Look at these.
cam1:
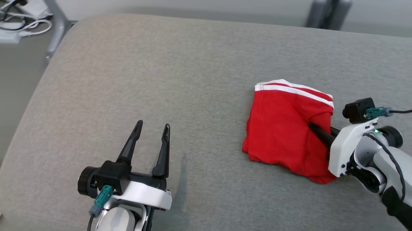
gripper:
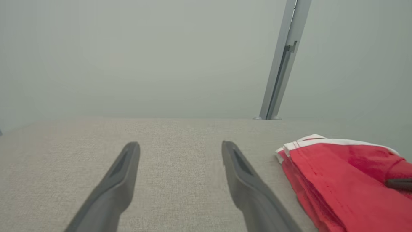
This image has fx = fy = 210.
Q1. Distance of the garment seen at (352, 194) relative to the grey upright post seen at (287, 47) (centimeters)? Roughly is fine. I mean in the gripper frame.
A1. 58

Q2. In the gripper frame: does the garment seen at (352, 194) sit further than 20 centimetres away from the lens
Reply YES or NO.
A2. YES

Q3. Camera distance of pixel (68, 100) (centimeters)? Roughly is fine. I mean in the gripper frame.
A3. 65

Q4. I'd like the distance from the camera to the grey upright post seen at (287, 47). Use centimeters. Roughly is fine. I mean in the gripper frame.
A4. 72

